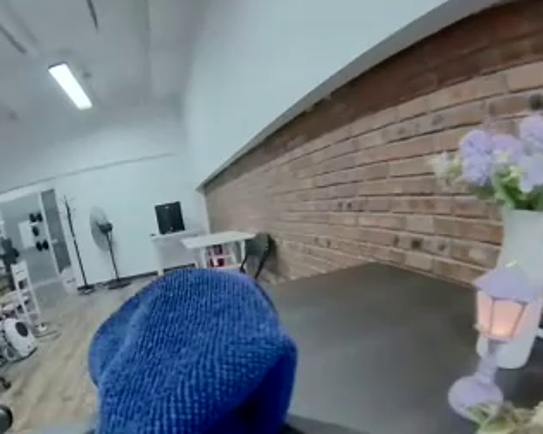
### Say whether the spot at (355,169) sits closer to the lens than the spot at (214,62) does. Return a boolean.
True

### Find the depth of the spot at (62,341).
1.82 metres

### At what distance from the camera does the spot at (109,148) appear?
3.84 metres

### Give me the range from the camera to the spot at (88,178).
3.72 metres

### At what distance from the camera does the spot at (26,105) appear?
3.00 metres

